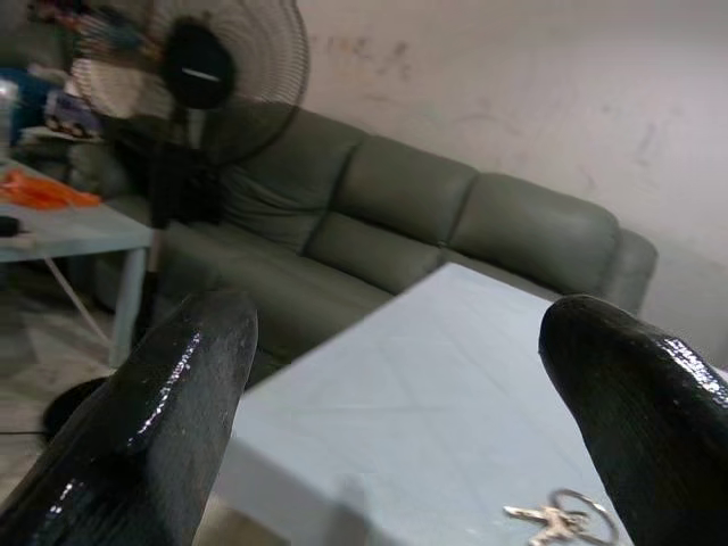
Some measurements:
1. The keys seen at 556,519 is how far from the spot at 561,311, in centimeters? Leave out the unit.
25.7
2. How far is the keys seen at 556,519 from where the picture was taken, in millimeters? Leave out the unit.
292
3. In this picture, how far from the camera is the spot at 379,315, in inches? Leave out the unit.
21.2
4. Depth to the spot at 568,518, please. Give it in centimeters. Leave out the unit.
29.7
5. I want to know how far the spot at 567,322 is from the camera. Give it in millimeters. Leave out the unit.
93
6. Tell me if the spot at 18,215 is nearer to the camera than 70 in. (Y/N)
Y
